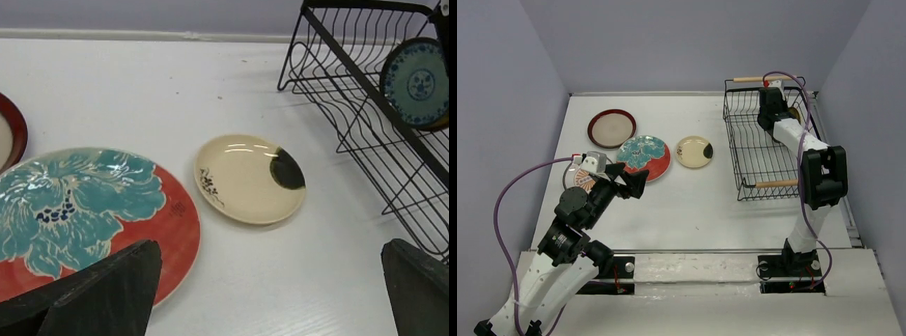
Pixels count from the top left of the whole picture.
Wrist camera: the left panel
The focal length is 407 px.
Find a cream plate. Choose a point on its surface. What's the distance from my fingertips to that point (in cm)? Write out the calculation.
Where the fingertips would meet: pixel (271, 244), depth ≈ 14.9 cm
Cream plate: pixel (248, 177), depth ≈ 54.5 cm
Ahead = object depth - fingertip depth = 54.5 - 14.9 = 39.6 cm
Right of the fingertips ≈ -4.6 cm
Down from the fingertips ≈ -4.6 cm
Total distance = √(ahead² + right² + down²) = √(39.6² + (-4.6)² + (-4.6)²) = 40.1 cm
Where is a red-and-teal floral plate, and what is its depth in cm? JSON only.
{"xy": [67, 208], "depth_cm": 42.2}
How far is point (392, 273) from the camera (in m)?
0.140
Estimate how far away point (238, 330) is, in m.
0.418
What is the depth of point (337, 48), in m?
0.540
